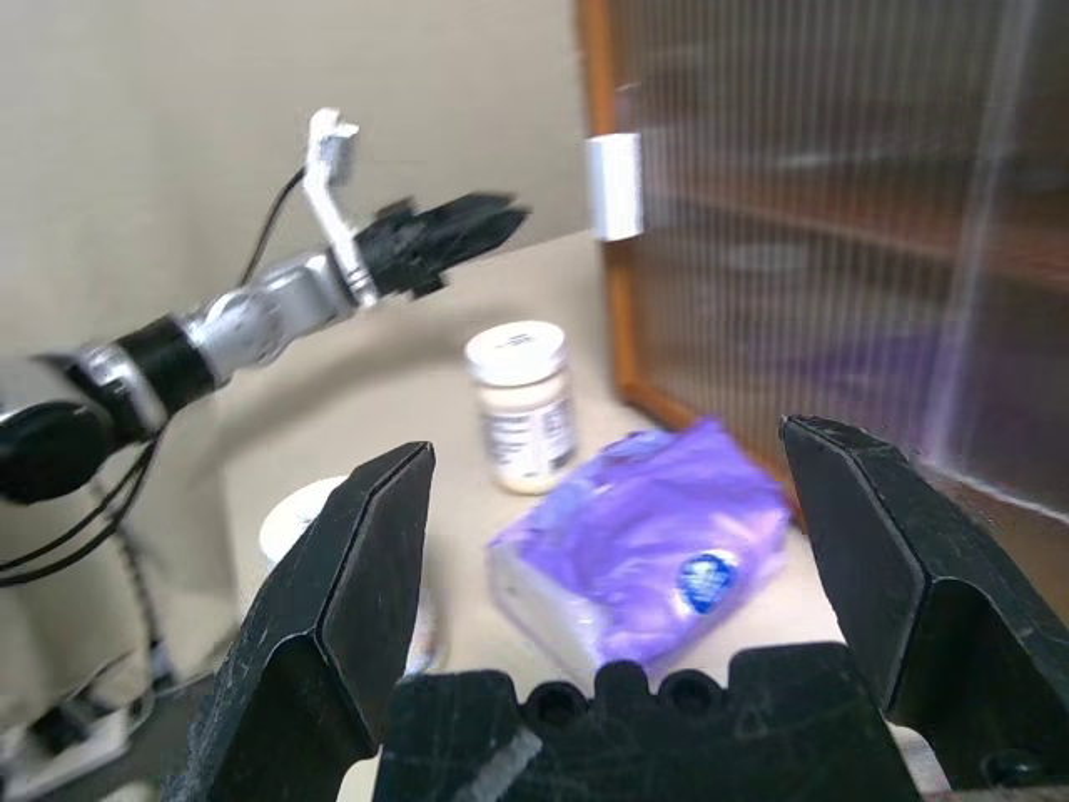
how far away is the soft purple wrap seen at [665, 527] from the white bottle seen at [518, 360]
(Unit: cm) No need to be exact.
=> That's roughly 14 cm.
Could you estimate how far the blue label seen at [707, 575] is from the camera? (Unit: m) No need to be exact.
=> 0.27 m from the camera.
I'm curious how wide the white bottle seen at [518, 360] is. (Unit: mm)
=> Roughly 55 mm.
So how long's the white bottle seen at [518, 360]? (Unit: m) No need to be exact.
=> Approximately 0.10 m.
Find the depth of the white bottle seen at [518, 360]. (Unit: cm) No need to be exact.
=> 37 cm.
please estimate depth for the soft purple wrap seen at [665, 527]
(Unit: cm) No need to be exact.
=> The depth is 27 cm.
